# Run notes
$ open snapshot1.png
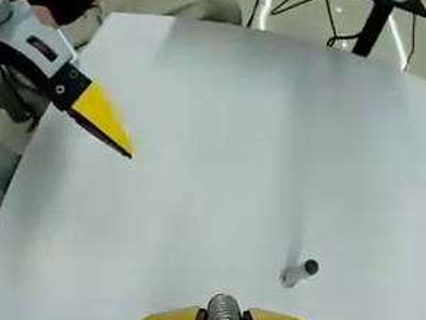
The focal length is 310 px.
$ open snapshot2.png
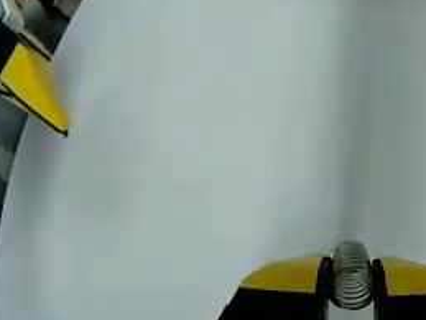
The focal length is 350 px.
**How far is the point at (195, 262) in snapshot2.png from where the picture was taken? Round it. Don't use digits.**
twenty-two centimetres

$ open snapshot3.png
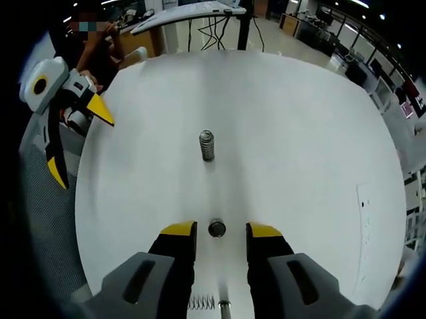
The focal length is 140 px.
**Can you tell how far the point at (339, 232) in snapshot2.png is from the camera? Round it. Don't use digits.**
twenty centimetres

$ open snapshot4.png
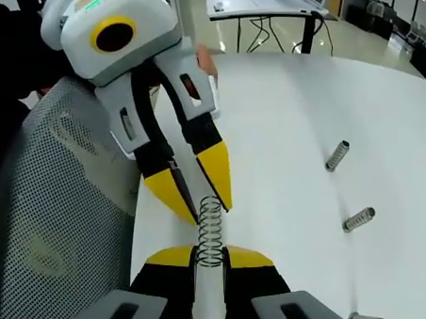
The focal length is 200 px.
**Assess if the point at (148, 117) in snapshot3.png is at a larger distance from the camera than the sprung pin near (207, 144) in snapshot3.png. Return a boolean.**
true

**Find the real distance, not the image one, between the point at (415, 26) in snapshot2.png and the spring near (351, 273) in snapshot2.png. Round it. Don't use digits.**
twenty-one centimetres

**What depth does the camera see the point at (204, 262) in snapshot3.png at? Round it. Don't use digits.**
fifteen centimetres

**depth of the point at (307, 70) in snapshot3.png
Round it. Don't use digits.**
thirty-two centimetres

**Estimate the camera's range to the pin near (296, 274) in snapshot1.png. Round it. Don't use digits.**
twenty-two centimetres

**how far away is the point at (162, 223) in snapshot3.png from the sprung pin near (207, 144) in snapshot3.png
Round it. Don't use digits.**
twelve centimetres

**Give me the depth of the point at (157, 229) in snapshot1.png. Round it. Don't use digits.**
twenty-seven centimetres

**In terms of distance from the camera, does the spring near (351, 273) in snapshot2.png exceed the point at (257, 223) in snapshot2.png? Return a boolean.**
false

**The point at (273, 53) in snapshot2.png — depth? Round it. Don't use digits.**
twenty-five centimetres

